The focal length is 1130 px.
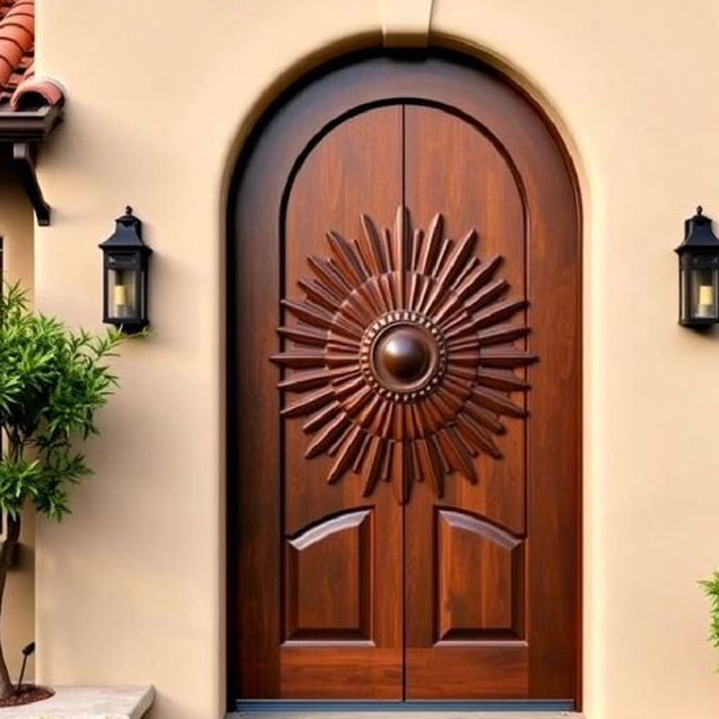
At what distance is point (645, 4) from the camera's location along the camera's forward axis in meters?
5.45

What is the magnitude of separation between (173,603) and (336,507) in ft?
3.04

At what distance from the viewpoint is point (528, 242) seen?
5.73m

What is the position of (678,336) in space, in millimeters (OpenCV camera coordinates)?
(1543, -111, 5430)

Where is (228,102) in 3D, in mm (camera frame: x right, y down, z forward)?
(-637, -1252, 5526)

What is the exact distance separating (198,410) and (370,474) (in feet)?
3.05

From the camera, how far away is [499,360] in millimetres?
5704

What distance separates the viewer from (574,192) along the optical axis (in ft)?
18.7

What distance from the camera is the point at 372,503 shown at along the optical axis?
5737mm

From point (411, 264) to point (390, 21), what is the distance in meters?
1.19

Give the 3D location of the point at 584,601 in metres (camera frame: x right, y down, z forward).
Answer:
(1.12, 1.21, 5.62)

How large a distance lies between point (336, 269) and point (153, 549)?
165 cm

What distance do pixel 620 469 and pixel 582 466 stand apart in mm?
266

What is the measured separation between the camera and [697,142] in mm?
5444

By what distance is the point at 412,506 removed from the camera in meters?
5.72

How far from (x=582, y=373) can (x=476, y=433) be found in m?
0.62

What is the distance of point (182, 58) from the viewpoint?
18.1 ft

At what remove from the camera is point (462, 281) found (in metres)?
5.73
